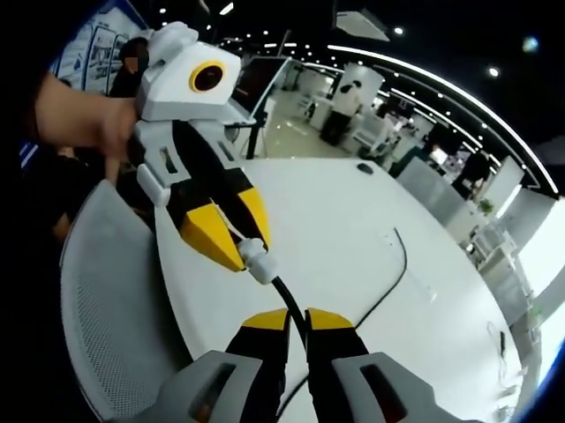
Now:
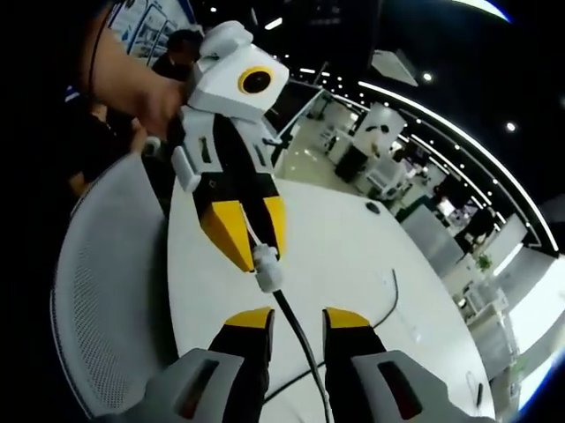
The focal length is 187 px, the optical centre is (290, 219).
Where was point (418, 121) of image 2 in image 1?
[396, 74]
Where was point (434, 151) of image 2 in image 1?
[417, 101]
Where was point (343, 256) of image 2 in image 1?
[342, 225]
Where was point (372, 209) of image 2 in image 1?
[365, 169]
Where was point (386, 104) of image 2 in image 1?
[360, 63]
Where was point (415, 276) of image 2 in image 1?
[419, 232]
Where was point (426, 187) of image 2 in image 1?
[415, 137]
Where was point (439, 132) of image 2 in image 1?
[419, 83]
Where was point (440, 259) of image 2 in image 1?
[442, 207]
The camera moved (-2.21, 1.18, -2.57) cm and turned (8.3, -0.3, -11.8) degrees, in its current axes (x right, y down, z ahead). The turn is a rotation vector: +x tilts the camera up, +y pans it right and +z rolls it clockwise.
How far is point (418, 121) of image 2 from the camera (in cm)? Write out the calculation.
Match in image 1: (396, 74)
Lens distortion: too large to triangulate
Estimated depth ≈ 430.2 cm
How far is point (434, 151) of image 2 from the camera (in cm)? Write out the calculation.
Match in image 1: (417, 101)
Lens distortion: too large to triangulate
Estimated depth ≈ 460.4 cm
